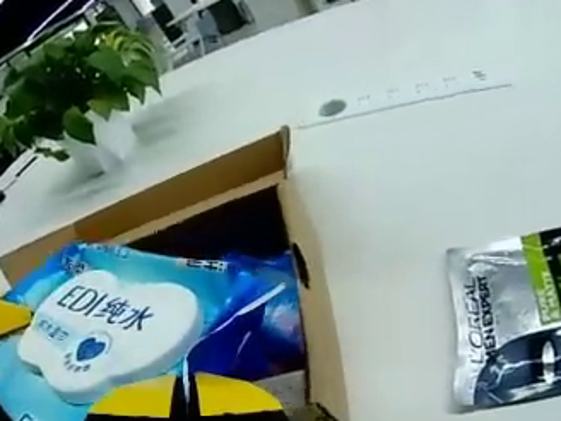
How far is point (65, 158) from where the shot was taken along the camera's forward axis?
70.7cm

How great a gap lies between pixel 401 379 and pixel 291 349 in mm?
79

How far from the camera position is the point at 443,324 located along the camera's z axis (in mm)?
217

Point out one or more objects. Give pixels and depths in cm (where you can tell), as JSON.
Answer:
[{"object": "white table", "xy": [457, 120], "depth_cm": 35.5}, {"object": "box", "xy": [313, 310]}, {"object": "dark-and-green sachet", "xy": [546, 334]}]

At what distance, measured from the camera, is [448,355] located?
0.656ft

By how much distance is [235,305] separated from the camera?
140 millimetres

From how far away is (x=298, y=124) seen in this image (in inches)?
18.88

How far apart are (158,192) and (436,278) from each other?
31.5 cm

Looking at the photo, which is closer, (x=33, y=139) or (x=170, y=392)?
(x=170, y=392)

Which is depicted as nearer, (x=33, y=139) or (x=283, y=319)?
(x=283, y=319)

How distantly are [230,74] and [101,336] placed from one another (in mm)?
736

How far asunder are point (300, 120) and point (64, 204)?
51.2 cm

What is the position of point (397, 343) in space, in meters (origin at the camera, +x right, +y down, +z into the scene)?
(0.082, 0.085, 0.221)

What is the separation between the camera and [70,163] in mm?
855

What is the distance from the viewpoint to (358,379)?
213mm

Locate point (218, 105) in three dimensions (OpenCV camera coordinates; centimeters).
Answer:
(-11.3, -20.1, 66.1)

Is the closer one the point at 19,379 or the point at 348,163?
the point at 19,379

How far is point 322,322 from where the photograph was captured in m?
0.198
